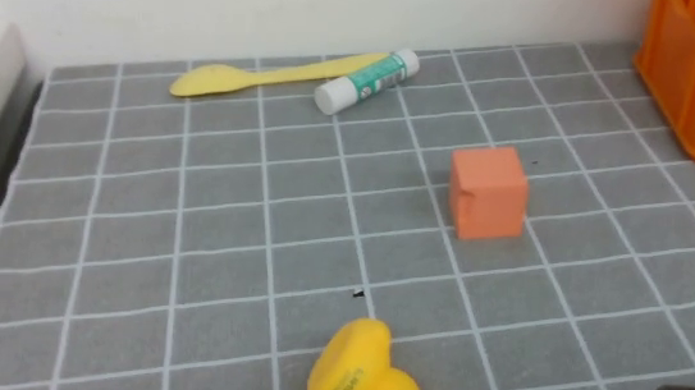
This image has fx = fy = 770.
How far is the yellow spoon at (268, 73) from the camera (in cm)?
55.7
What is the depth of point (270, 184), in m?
0.48
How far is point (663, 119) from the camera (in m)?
0.53
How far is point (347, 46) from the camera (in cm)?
60.1
